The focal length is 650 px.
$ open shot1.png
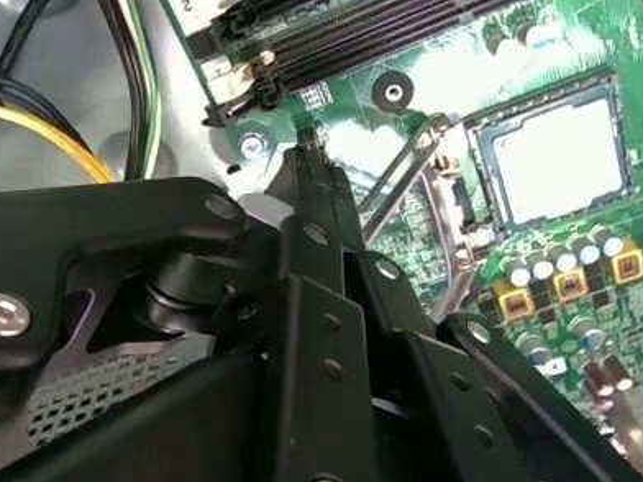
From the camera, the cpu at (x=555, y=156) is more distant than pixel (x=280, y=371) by 11 cm.
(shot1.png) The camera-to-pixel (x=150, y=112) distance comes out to 18 cm.
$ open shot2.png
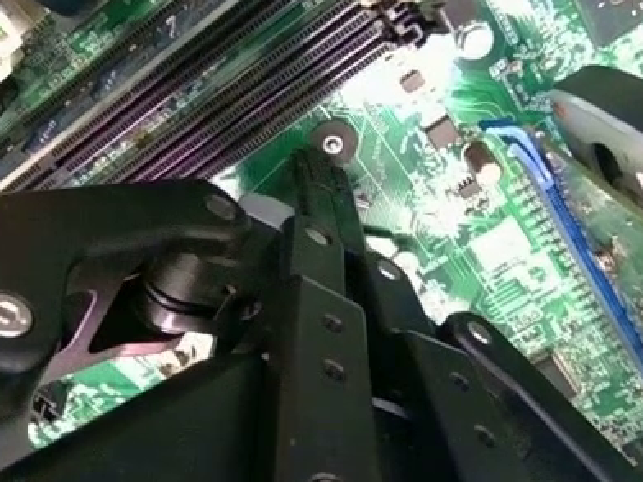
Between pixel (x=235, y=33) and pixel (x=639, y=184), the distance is 8 cm.
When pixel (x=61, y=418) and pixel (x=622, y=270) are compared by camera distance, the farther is pixel (x=61, y=418).
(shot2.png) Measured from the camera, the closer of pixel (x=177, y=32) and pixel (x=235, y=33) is pixel (x=177, y=32).
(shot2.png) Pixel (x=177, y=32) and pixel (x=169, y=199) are 3 cm apart.
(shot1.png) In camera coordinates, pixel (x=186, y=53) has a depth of 18 cm.
